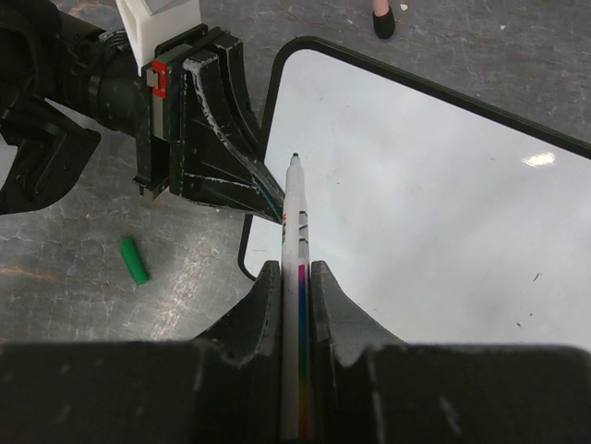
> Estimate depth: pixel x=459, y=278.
It's roughly 0.266 metres from the lens.
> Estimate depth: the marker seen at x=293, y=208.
It's roughly 0.154 metres from the lens.
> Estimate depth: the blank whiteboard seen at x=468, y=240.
It's roughly 0.243 metres from the lens.
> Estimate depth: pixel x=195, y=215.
It's roughly 0.372 metres from the lens.
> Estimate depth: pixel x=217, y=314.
It's roughly 0.363 metres from the lens.
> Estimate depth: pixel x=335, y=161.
It's roughly 0.233 metres from the lens.
